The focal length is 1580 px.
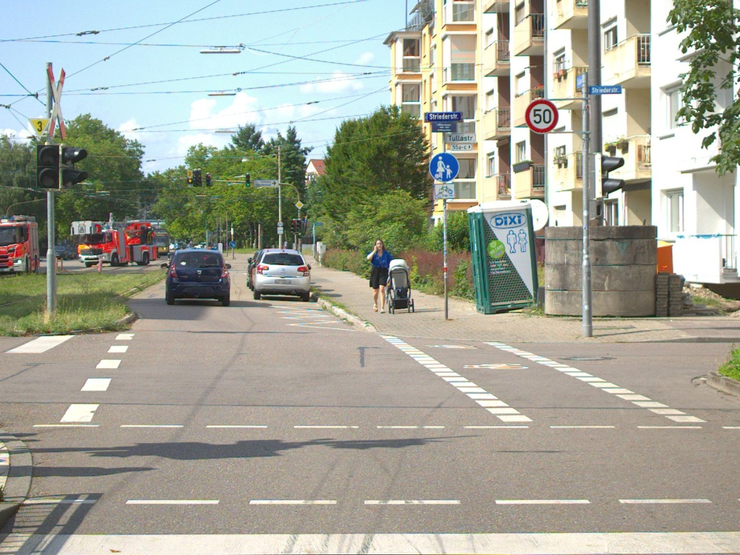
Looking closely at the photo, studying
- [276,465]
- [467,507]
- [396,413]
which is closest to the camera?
[467,507]

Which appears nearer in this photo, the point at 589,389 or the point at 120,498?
the point at 120,498

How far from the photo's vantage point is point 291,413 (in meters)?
14.1

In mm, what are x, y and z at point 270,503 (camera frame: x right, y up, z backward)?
(-570, -1287, -9095)

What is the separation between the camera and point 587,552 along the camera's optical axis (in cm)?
770

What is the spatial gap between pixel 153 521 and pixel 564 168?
51.0m

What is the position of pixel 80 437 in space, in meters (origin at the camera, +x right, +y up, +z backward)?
(-2.23, -1.22, -12.19)

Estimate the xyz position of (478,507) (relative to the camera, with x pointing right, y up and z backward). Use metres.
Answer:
(0.61, -1.29, -8.94)

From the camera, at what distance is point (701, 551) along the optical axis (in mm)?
7714

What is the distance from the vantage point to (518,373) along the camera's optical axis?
18.9 meters

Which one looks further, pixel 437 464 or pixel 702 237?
pixel 702 237

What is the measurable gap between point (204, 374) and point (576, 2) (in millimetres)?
37167

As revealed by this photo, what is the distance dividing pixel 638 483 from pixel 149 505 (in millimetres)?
3060

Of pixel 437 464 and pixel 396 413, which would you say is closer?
pixel 437 464

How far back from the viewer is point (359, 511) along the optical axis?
29.1ft

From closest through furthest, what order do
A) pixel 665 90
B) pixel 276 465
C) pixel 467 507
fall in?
1. pixel 467 507
2. pixel 276 465
3. pixel 665 90

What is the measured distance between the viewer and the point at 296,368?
19598 millimetres

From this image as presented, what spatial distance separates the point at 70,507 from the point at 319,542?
1715mm

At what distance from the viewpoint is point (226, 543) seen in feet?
26.3

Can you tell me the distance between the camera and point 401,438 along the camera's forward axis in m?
12.3

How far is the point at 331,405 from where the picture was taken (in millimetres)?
14750

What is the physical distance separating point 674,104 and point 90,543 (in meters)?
36.7

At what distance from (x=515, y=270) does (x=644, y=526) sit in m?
24.7
